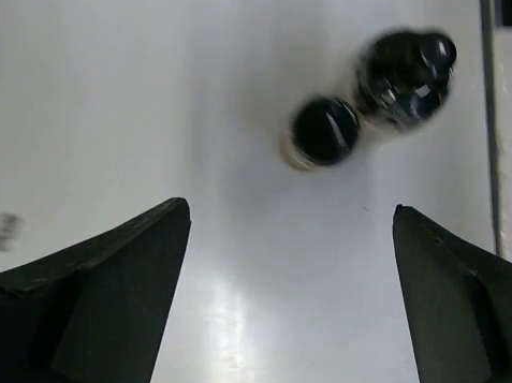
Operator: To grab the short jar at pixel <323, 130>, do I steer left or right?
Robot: Easy: right.
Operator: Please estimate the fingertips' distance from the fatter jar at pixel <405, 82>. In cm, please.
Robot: Estimated at 11.4 cm.
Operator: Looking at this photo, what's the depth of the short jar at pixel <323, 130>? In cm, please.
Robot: The camera is 23.3 cm from the short jar at pixel <323, 130>.
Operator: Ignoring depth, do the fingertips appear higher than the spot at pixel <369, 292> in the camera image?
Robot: Yes.
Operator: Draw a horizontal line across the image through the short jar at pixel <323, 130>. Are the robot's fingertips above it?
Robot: No.
